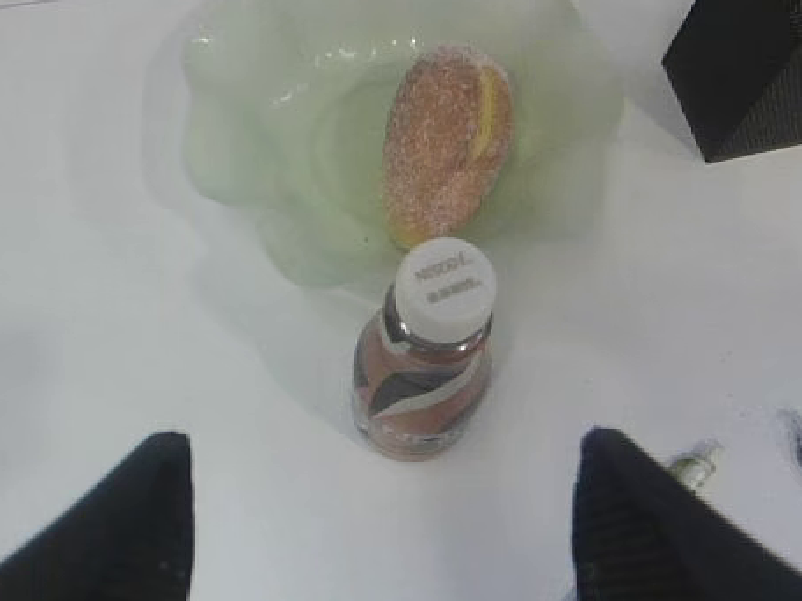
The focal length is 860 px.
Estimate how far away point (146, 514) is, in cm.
9.7
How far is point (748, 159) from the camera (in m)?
0.483
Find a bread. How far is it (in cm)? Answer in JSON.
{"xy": [447, 143], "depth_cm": 40.8}
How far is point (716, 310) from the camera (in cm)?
44.6
